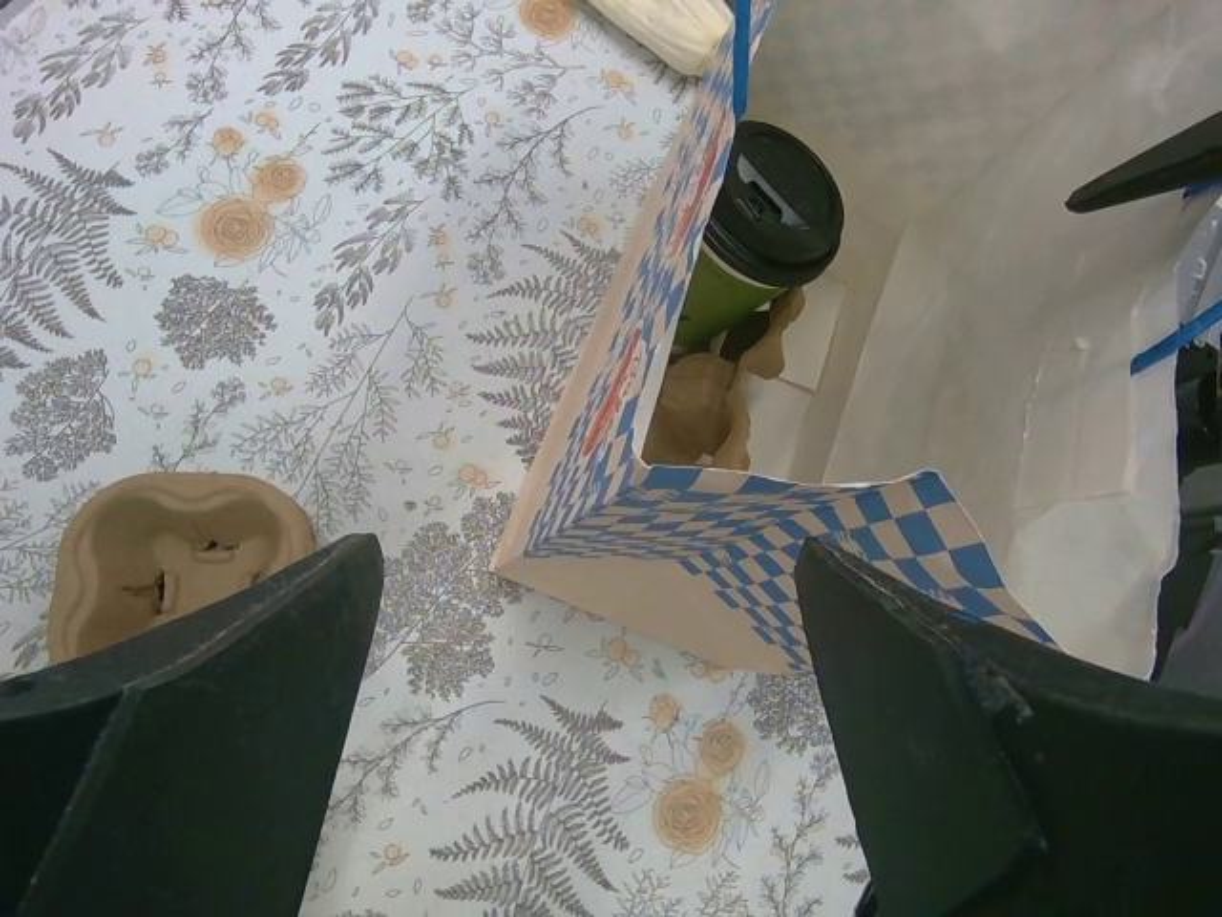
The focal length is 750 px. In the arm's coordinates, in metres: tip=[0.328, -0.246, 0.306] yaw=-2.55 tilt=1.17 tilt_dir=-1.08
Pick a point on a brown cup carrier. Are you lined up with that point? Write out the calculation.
Brown cup carrier: at (159, 545)
Spot straight below the gripper: (484, 635)
Gap right in the picture ≈ -0.163 m
Gap up in the picture ≈ 0.039 m
Picture right, in the arm's axes = (cos(yaw), sin(yaw)) = (cos(-2.55), sin(-2.55)) = (-0.830, -0.558)
Picture up, in the arm's axes = (-sin(yaw), cos(yaw)) = (0.558, -0.830)
Move = gap right × picture right + gap up × picture up = -0.163 × (-0.830, -0.558) + 0.039 × (0.558, -0.830) = (0.157, 0.059) m
New position = tip + move = (0.328, -0.246) + (0.157, 0.059) = (0.485, -0.187) m
Length of the move = √(0.157² + 0.059²) = 0.168 m
Lined up (within 0.02 m)? 0.168 ≥ 0.02, so no
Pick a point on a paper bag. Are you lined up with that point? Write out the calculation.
Paper bag: at (999, 310)
Spot straight below the gripper: (484, 635)
Gap right in the picture ≈ 0.203 m
Gap up in the picture ≈ 0.130 m
Picture right, in the arm's axes = (cos(yaw), sin(yaw)) = (cos(-2.55), sin(-2.55)) = (-0.830, -0.558)
Picture up, in the arm's axes = (-sin(yaw), cos(yaw)) = (0.558, -0.830)
Move = gap right × picture right + gap up × picture up = 0.203 × (-0.830, -0.558) + 0.130 × (0.558, -0.830) = (-0.096, -0.221) m
New position = tip + move = (0.328, -0.246) + (-0.096, -0.221) = (0.232, -0.467) m
Length of the move = √((-0.096)² + (-0.221)²) = 0.241 m
Lined up (within 0.02 m)? 0.241 ≥ 0.02, so no
